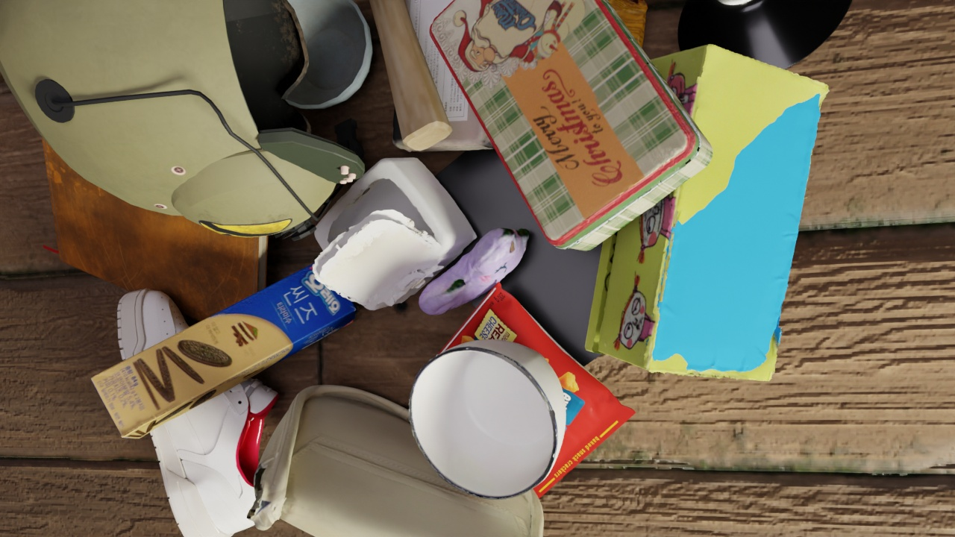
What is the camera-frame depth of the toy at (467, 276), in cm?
54.6
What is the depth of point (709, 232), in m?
0.45
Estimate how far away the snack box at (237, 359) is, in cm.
57.2
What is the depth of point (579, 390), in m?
0.54
